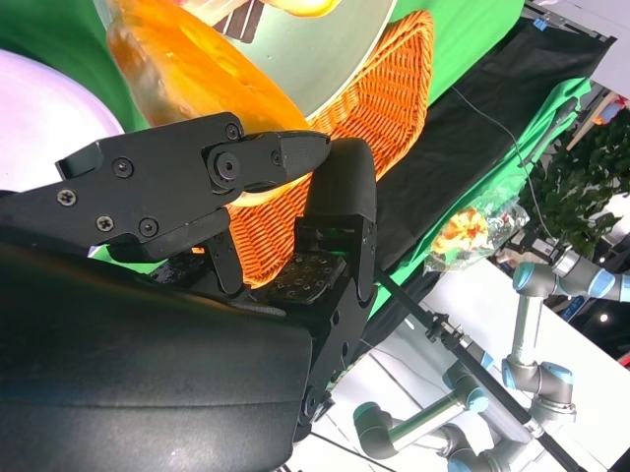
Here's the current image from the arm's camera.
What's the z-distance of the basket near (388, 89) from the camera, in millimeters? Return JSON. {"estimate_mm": 443}
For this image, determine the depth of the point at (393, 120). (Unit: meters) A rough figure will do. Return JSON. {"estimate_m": 0.47}
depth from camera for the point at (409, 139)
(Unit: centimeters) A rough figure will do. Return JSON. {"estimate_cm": 48}
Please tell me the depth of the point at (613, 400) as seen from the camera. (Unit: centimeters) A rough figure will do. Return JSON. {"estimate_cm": 159}
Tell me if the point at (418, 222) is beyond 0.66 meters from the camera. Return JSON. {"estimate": true}
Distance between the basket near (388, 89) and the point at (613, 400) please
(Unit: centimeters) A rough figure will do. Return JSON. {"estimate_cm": 184}
